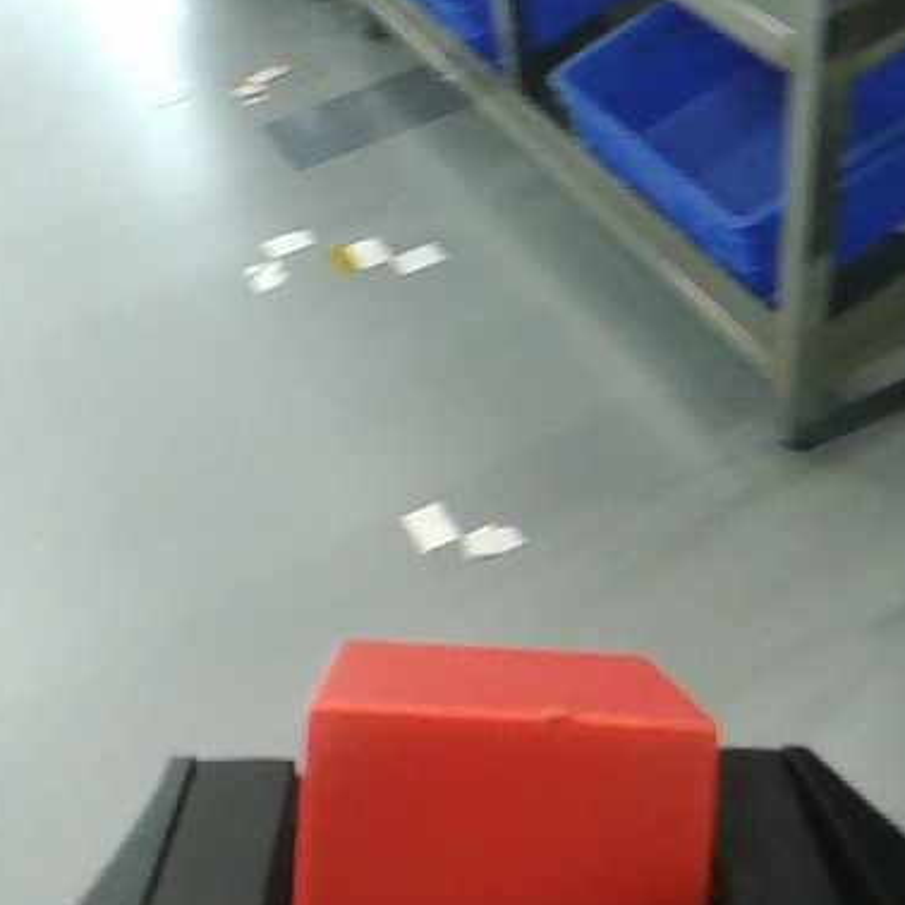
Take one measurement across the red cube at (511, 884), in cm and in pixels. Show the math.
Actual size ≈ 3.5 cm
Opposite edges: (297, 872), (706, 895)
Size in pixels = √((706 − 297)² + (895 − 872)²) = 410 px
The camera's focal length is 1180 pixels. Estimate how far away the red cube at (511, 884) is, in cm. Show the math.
Distance = focal length × actual size ÷ size in pixels = 1180 × 3.5 ÷ 410 = 10.1 cm
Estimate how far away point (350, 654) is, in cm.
11.9
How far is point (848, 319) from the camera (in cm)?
131.4
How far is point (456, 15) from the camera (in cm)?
170.4
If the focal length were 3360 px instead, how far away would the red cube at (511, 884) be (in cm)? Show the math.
Distance = focal length × actual size ÷ size in pixels = 3360 × 3.5 ÷ 410 = 28.7 cm
